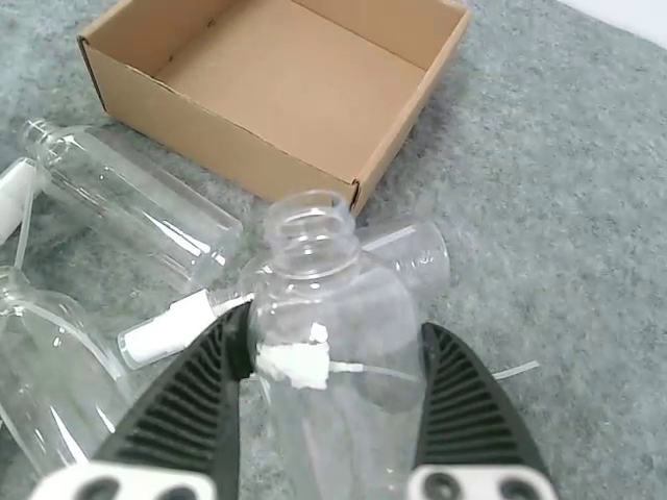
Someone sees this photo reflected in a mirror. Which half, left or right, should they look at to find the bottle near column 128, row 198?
right
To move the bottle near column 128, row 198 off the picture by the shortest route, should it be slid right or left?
left
